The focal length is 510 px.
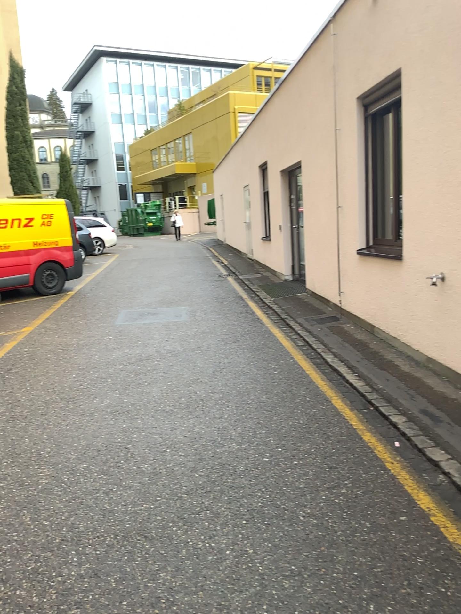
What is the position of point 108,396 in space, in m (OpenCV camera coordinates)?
(-1.03, 0.81, 4.33)

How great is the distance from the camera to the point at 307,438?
11.3 ft

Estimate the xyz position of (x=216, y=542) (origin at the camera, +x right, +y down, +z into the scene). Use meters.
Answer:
(-0.06, 1.14, 2.41)

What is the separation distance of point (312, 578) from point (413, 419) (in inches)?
69.8

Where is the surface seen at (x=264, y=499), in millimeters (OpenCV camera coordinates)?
(187, 1072, 2750)

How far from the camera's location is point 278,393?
4270 millimetres

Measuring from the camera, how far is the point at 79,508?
8.91 ft

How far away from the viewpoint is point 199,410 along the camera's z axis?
398 centimetres

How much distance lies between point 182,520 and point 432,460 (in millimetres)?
1533

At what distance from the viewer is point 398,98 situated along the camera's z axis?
15.7 feet

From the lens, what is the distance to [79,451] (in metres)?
3.36

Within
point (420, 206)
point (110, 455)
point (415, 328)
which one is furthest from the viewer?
point (415, 328)

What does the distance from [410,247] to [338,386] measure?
147cm

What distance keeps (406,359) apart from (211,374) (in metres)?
1.84

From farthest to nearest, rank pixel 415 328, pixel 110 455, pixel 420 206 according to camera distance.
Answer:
pixel 415 328
pixel 420 206
pixel 110 455

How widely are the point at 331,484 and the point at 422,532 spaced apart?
1.86 feet

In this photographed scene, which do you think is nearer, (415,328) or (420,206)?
(420,206)

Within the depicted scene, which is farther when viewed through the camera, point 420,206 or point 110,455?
point 420,206

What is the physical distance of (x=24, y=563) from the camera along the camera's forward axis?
7.59 ft

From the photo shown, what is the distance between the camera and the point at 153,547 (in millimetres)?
2389

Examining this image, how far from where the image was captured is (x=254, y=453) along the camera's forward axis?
326cm

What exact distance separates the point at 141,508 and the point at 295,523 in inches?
31.7
